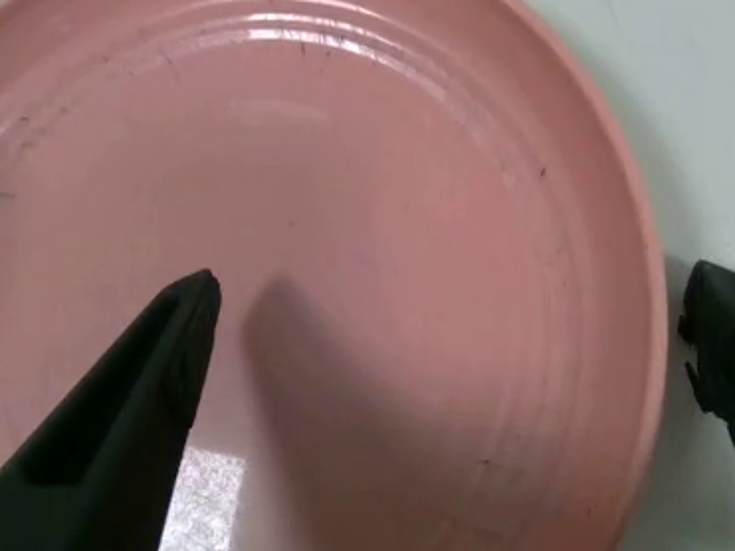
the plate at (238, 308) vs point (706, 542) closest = point (706, 542)
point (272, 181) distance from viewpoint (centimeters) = 14
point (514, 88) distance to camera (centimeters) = 13
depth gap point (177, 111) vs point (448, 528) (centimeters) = 3
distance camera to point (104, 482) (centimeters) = 8
